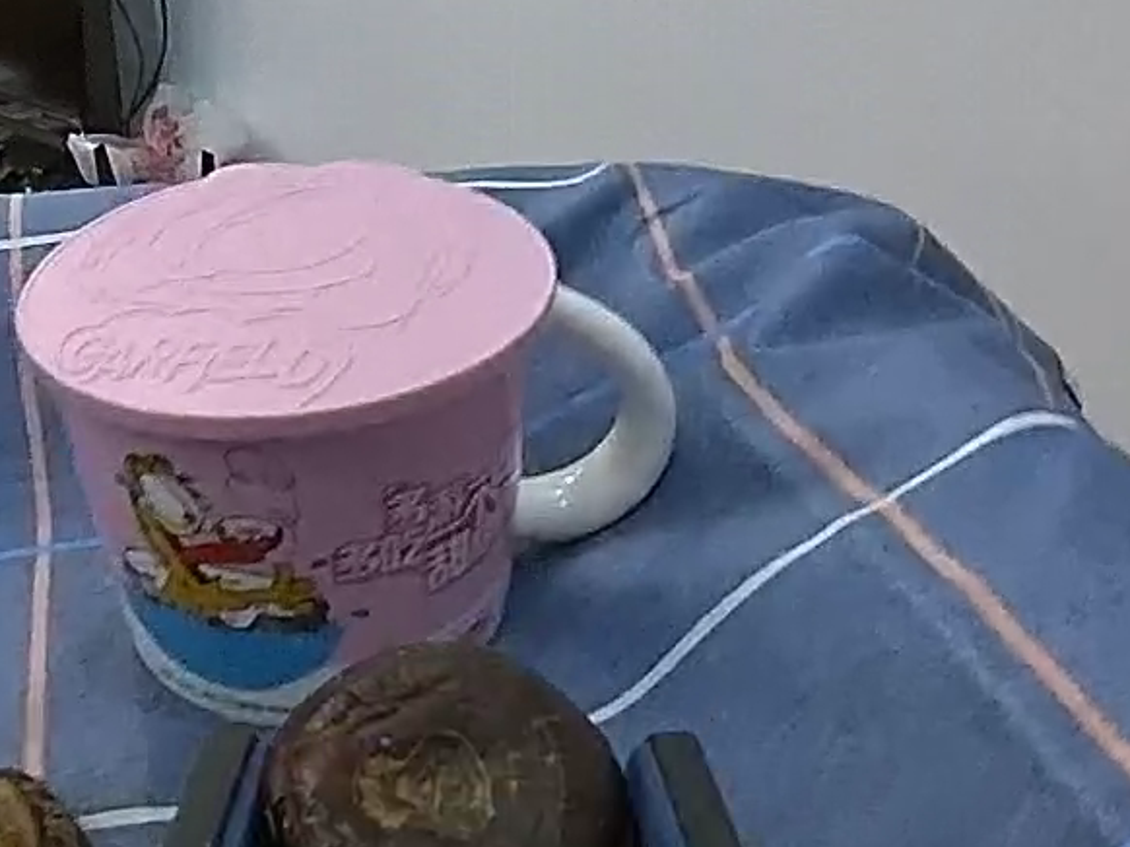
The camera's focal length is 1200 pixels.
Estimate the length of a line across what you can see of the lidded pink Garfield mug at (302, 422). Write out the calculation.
Physical size ≈ 10.9 cm
Edges: (91, 511), (590, 301)
Size in the image = √((590 − 91)² + (511 − 301)²) = 541 px
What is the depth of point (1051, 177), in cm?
75.4
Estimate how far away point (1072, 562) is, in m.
0.184
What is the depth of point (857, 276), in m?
0.281
